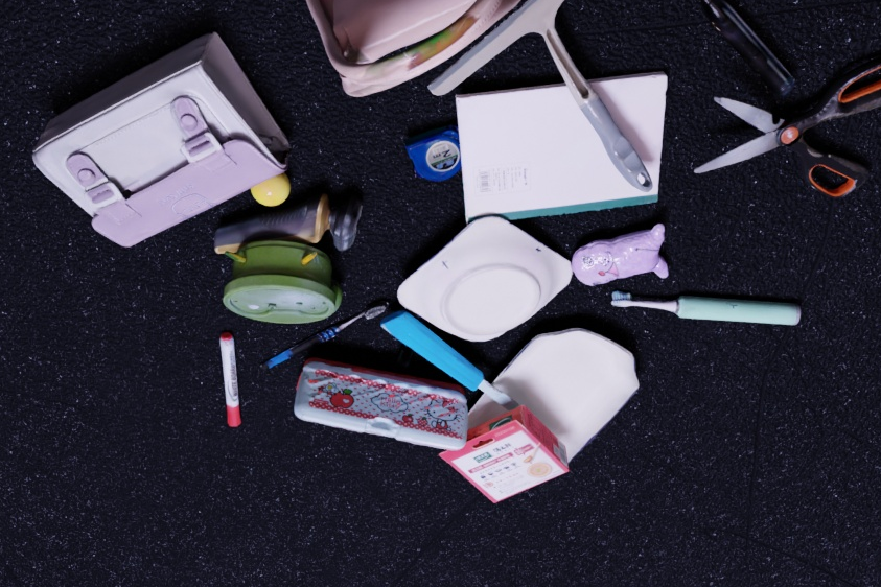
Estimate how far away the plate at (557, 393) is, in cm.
119.4
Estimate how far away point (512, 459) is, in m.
1.158
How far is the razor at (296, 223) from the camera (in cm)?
101.6
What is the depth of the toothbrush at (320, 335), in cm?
113.0
